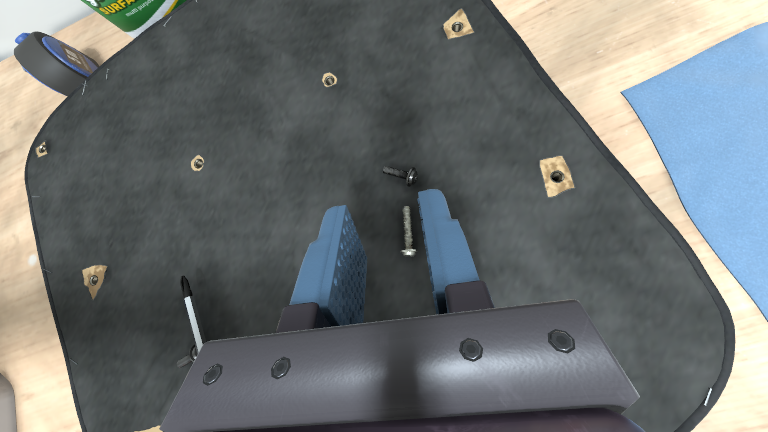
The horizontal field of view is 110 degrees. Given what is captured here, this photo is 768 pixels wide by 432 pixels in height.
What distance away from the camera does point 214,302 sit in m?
0.216

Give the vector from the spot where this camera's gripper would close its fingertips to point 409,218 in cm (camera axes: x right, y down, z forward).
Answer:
(1.5, -0.4, 6.2)

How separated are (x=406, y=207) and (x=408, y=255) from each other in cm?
3.4

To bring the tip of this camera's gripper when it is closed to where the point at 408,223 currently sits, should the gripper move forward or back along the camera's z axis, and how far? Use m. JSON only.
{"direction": "forward", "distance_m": 0.061}

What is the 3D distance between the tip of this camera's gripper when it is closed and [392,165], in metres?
0.088

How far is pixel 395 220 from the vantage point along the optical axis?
20.1 cm

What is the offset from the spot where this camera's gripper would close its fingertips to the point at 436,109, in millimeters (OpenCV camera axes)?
(37, -88, 75)

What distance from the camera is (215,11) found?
0.843ft

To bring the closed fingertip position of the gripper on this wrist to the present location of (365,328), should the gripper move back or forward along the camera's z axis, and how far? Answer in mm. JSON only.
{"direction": "back", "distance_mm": 66}

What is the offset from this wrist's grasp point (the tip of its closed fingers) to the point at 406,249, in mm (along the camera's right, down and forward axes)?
(13, 17, 57)

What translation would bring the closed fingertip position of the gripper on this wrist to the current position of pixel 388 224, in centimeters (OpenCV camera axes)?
(0.0, 0.0, 7.0)

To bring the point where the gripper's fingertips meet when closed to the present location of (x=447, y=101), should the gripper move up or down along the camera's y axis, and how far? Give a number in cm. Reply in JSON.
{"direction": "up", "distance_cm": 9.4}

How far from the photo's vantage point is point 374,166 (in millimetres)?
209

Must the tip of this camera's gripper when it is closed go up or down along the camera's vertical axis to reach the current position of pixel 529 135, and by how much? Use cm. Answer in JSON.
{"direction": "up", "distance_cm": 6.3}

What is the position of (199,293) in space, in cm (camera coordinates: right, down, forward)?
(-15.0, 6.3, 22.0)

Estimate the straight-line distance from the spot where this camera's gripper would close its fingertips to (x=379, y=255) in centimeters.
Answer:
7.2

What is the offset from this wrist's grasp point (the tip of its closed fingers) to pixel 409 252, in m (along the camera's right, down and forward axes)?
(0.015, 0.019, 0.054)

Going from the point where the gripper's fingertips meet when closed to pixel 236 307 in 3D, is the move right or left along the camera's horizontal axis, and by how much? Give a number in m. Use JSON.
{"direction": "left", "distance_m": 0.119}
